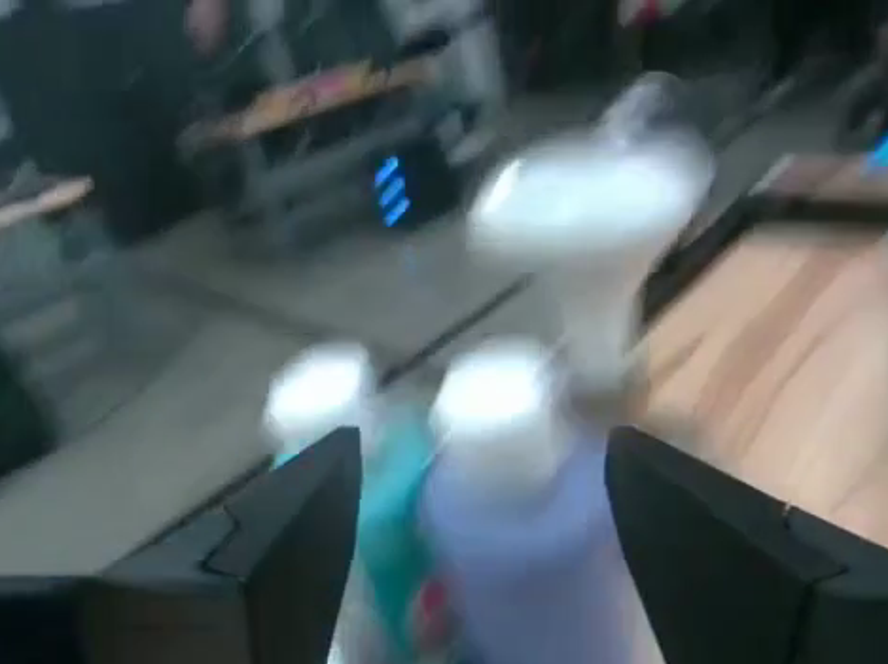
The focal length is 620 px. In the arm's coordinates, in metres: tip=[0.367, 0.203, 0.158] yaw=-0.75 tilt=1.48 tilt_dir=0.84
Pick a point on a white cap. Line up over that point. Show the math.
White cap: pixel (497, 419)
Spot straight below the gripper: (532, 607)
Gap right in the image ≈ 0.001 m
Gap up in the image ≈ 0.020 m
Image right, in the arm's axes = (cos(yaw), sin(yaw)) = (cos(-0.75), sin(-0.75)) = (0.732, -0.682)
Image up, in the arm's axes = (-sin(yaw), cos(yaw)) = (0.682, 0.732)
Move = gap right · image right + gap up · image up = 0.001 · (0.732, -0.682) + 0.020 · (0.682, 0.732) = (0.014, 0.014) m
New position = tip + move = (0.367, 0.203) + (0.014, 0.014) = (0.381, 0.217) m
Length of the move = √(0.014² + 0.014²) = 0.01980 m
Already lined up (within 0.02 m)? 0.01980 < 0.02, so yes
